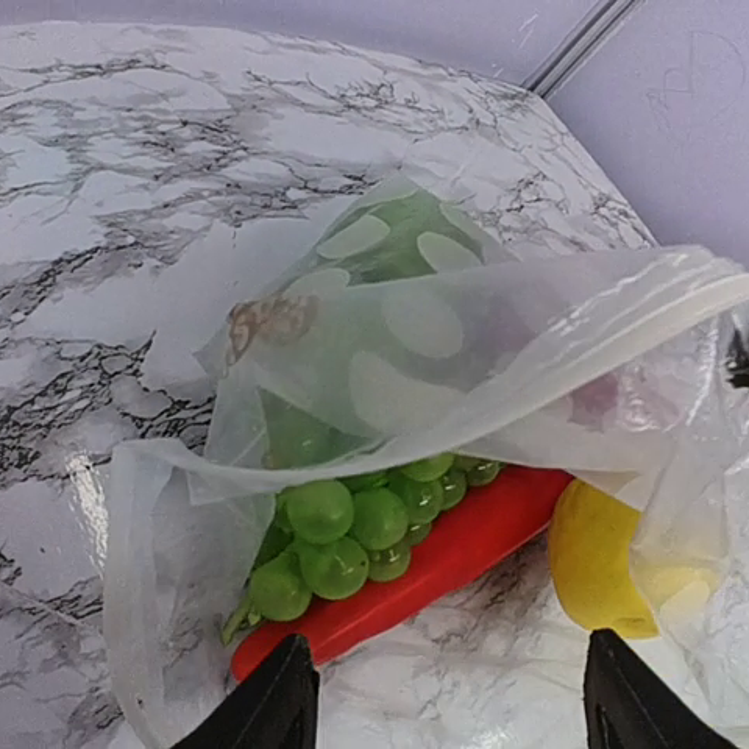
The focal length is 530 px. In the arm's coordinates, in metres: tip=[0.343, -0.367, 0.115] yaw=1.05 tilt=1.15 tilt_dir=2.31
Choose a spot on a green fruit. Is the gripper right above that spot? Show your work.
Green fruit: pixel (381, 515)
Where the gripper would land: (290, 675)
Error right in the image ≈ 0.004 m
Error up in the image ≈ 0.044 m
Image right, in the arm's axes = (cos(yaw), sin(yaw)) = (cos(1.05), sin(1.05)) = (0.498, 0.867)
Image up, in the arm's axes = (-sin(yaw), cos(yaw)) = (-0.867, 0.498)
Move = error right · image right + error up · image up = 0.004 · (0.498, 0.867) + 0.044 · (-0.867, 0.498) = (-0.036, 0.025) m
New position = tip + move = (0.343, -0.367) + (-0.036, 0.025) = (0.307, -0.342) m
Length of the move = √((-0.036)² + 0.025²) = 0.044 m
Lined up (within 0.02 m)? 0.044 ≥ 0.02, so no
